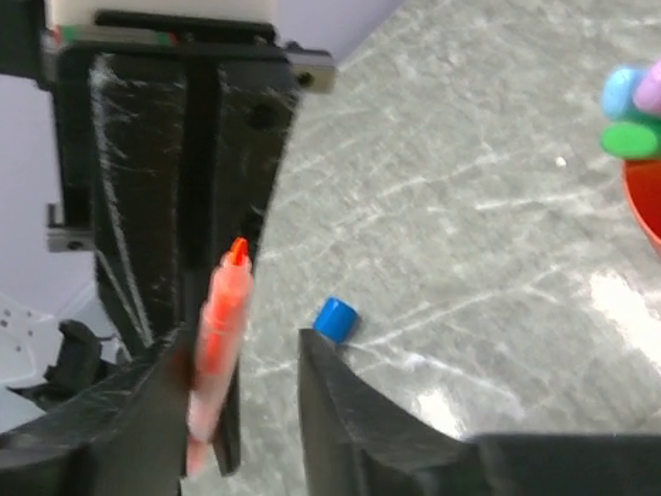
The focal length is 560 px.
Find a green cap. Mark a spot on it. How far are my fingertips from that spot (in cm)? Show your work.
Where the fingertips would meet: at (244, 339), depth: about 14.9 cm
Green cap: at (654, 138), depth: about 24.0 cm
Ahead = object depth - fingertip depth = 24.0 - 14.9 = 9.1 cm
Right of the fingertips: about 17.5 cm
Down from the fingertips: about -7.6 cm
Straight-line distance = sqrt(ahead^2 + right^2 + down^2) = sqrt(9.1^2 + 17.5^2 + (-7.6)^2) = 21.1 cm
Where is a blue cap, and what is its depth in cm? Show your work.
Pixel: (336, 319)
Edges: (320, 311), (351, 329)
Size in pixels = sqrt((351 - 320)^2 + (329 - 311)^2) = 36 px
Actual size: about 3.1 cm
Depth = focal length * actual size / size in pixels = 560 * 3.1 / 36 = 48.2 cm
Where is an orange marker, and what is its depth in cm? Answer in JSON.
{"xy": [222, 316], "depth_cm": 11.7}
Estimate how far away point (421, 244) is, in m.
0.460
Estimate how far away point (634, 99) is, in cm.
24.0
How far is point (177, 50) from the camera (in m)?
0.138
